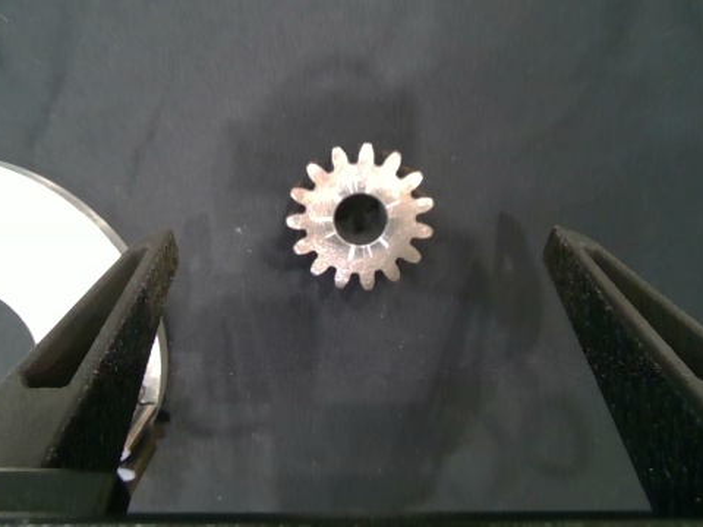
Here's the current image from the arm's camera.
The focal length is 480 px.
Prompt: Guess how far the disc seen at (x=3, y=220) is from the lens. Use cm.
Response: 14.8 cm

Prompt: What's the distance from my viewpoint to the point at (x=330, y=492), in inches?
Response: 7.4 in

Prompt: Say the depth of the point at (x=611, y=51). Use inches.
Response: 5.9 in

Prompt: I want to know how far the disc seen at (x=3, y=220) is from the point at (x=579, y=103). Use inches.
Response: 7.5 in

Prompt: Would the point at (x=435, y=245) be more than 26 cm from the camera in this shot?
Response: no

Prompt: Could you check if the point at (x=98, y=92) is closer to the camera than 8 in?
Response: yes

